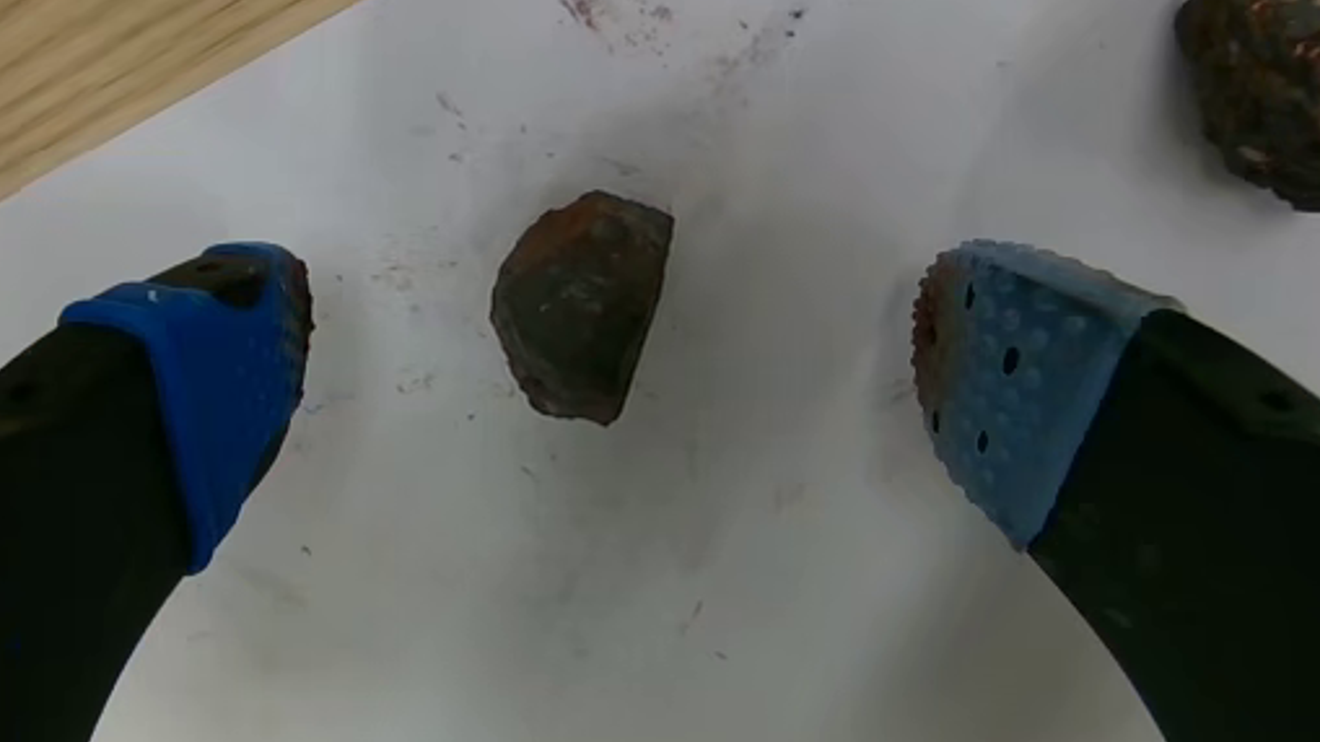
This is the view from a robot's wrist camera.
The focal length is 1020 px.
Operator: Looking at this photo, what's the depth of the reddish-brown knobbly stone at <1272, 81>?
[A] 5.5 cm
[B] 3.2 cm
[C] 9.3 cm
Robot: [C]
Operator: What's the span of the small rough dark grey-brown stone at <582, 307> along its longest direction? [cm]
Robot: 2.7 cm
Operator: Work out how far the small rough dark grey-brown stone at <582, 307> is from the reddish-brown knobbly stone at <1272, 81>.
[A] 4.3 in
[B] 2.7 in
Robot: [B]
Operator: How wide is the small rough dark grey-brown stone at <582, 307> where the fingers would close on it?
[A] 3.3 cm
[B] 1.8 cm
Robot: [B]
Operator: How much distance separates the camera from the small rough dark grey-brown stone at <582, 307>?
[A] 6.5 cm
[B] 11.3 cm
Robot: [B]
